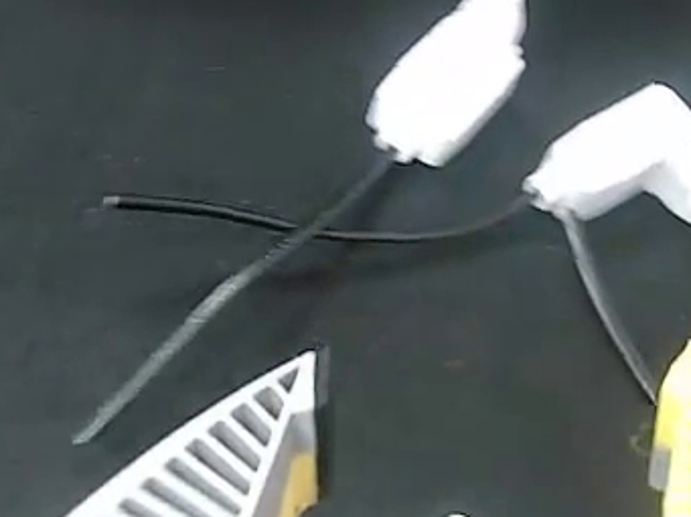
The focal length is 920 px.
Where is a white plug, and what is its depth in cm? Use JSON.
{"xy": [461, 74], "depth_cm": 29.3}
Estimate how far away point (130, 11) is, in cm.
30.4
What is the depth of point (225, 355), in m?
0.25
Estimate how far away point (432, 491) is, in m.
0.24
